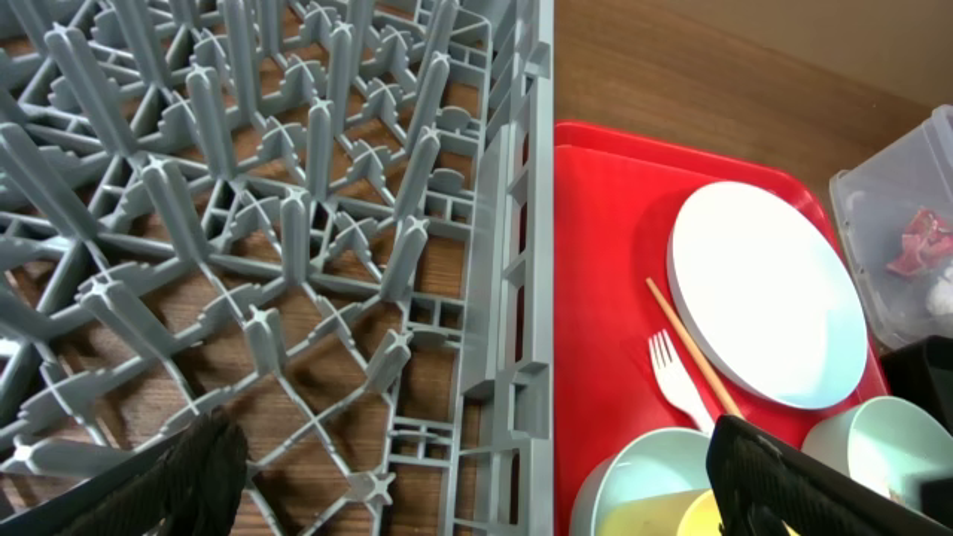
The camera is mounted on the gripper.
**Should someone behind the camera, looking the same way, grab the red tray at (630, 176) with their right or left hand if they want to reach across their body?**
left

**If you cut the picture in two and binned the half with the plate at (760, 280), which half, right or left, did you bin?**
right

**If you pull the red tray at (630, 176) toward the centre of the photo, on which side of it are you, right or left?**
left

